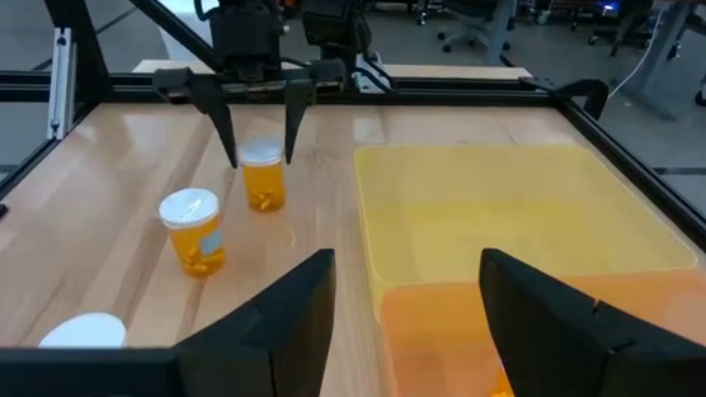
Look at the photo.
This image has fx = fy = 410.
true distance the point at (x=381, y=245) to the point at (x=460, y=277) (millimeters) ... 79
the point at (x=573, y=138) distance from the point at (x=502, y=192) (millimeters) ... 214
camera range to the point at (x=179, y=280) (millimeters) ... 359
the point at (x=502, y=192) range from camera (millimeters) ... 456
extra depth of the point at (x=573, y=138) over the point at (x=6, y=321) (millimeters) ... 261
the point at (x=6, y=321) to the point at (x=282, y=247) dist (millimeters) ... 215
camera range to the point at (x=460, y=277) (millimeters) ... 370
